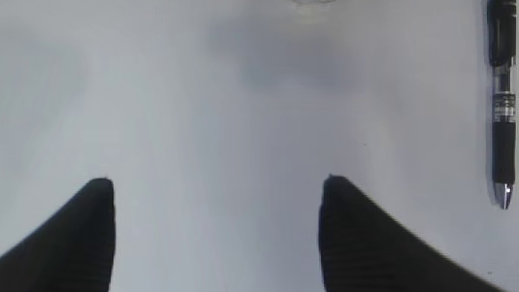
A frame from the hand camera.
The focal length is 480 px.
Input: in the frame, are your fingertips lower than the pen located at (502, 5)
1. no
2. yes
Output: 2
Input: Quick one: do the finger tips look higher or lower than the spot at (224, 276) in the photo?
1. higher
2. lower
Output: 1
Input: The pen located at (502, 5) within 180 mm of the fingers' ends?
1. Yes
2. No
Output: 2
